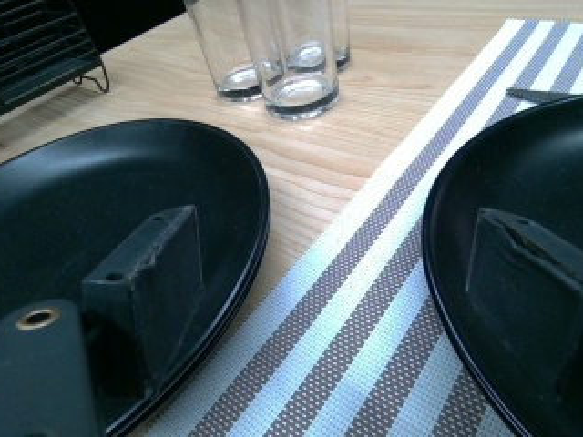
| depth at the striped placemat seen at column 345, row 292 | 169 mm |
| the surface at column 259, row 133 depth estimate | 284 mm |
| sensor-to-surface at column 481, row 266 distance | 92 mm |
